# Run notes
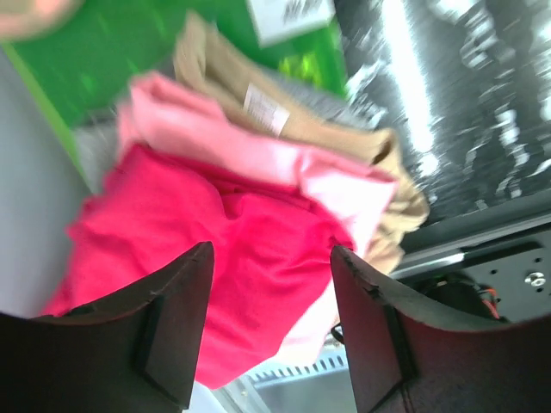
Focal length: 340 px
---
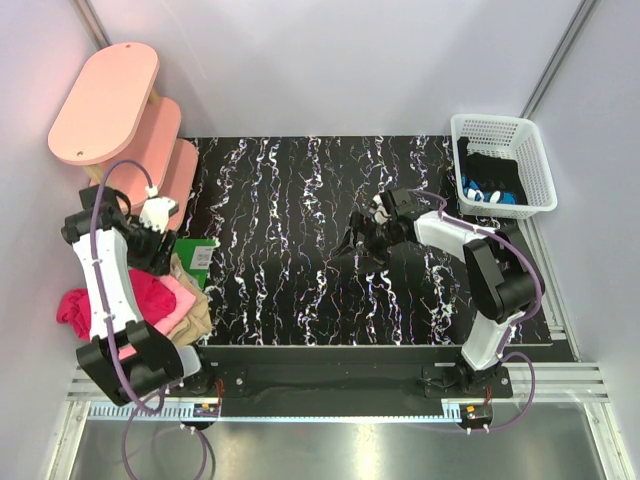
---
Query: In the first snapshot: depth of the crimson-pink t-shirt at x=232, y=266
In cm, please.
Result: 23.6 centimeters
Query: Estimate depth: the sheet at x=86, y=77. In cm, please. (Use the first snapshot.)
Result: 26.6 centimeters
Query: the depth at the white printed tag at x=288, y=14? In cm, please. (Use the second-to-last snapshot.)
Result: 22.9 centimeters
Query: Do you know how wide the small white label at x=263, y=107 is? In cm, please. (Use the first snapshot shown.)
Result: 1.7 centimeters
